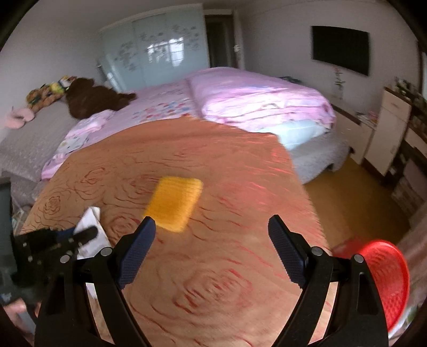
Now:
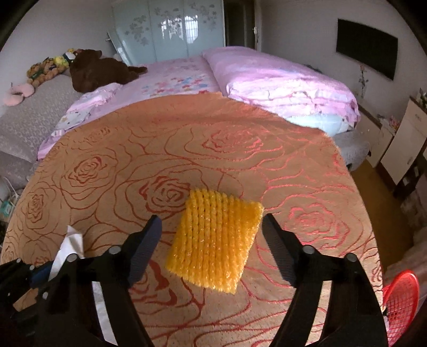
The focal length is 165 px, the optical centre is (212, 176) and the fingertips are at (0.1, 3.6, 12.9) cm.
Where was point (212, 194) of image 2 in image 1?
[171, 177]
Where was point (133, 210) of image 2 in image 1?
[127, 194]
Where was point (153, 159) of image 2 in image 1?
[140, 165]
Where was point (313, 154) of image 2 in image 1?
[254, 150]
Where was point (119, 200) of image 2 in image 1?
[119, 190]
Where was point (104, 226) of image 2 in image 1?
[109, 206]
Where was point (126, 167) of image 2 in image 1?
[123, 171]
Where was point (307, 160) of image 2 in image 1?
[247, 154]
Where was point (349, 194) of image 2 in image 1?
[283, 175]
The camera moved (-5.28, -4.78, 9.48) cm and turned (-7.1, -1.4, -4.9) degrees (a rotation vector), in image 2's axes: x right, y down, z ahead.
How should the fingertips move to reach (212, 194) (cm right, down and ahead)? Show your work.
In image 1: (171, 177)
Lens distortion: small
Without the rotation = (171, 177) rotated by (7.1, 1.4, 4.9) degrees = (176, 153)
Shift in y = 153 - 194 = -41 px
Pixels from centre = 153 - 176 = -23 px
Depth = (focal length * move down - pixels from centre * move ahead) / shift = (165 * (-4.78) - (-23) * 9.48) / (-41) = (-788.7 - (-218.04)) / (-41) = -570.66 / (-41) = 13.9 cm
Right of the camera = (x - centre x) * depth / focal length = (212 - 212) * 13.9 / 165 = 0.0 cm
Down from the camera = (y - centre y) * depth / focal length = (194 - 176) * 13.9 / 165 = 1.5 cm
From the fingertips = (right, down, depth) - fingertips = (0.0, 1.5, 13.9) - (0.1, 3.6, 12.9) = (-0.1, -2.1, 1.0) cm
Between the fingers? maybe
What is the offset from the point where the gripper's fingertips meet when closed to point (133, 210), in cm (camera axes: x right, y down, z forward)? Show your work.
In image 1: (127, 194)
Lens distortion: large, but it mostly cancels out here
Without the rotation = (127, 194) rotated by (7.1, 1.4, 4.9) degrees = (132, 166)
Shift in y = 166 - 210 = -44 px
Pixels from centre = 166 - 176 = -10 px
Depth = (focal length * move down - pixels from centre * move ahead) / shift = (165 * (-4.78) - (-10) * 9.48) / (-44) = (-788.7 - (-94.8)) / (-44) = -693.9 / (-44) = 15.8 cm
Right of the camera ≈ -8.4 cm
Down from the camera ≈ 3.7 cm
From the fingertips = (right, down, depth) - fingertips = (-8.4, 3.7, 15.8) - (0.1, 3.6, 12.9) = (-8.5, 0.1, 2.9) cm
Between the fingers? no
